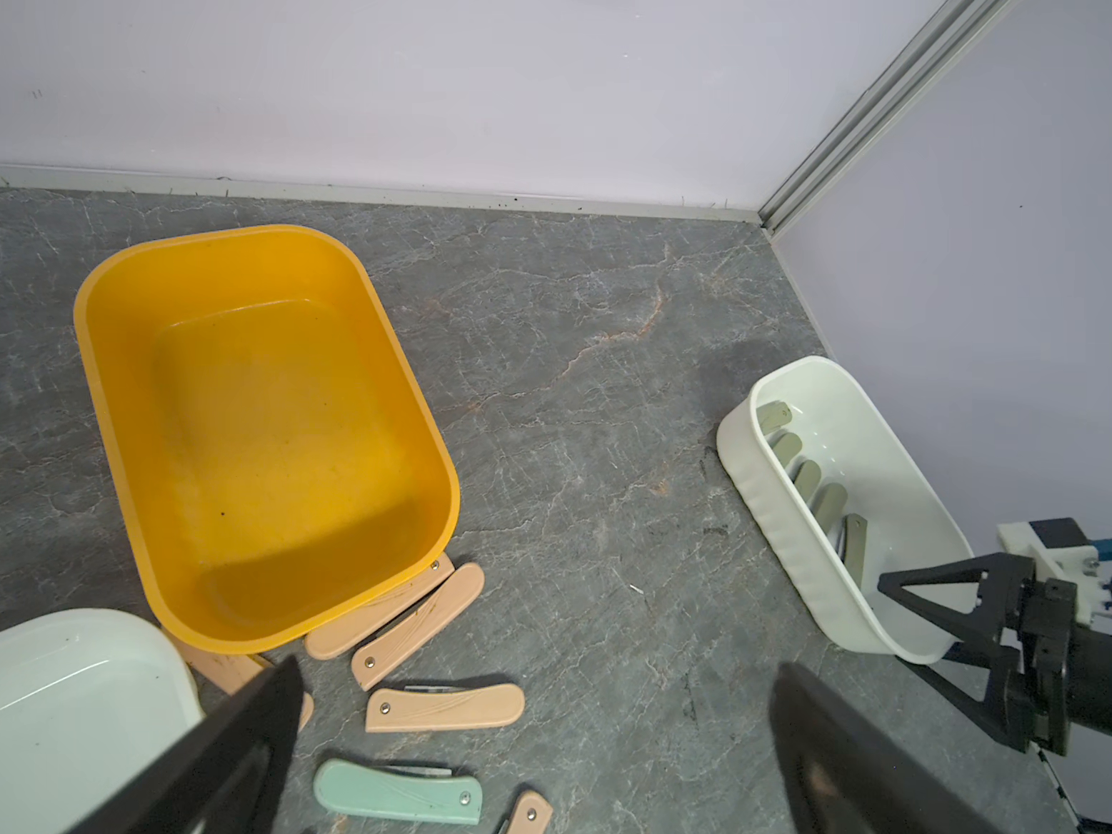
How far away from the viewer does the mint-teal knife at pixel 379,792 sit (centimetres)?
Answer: 27.4 cm
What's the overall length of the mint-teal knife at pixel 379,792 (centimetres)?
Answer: 9.6 cm
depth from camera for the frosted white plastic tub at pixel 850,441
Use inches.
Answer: 19.0 in
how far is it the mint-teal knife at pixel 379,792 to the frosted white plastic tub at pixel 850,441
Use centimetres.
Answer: 49.6 cm
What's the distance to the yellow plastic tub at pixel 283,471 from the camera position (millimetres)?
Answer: 333 mm
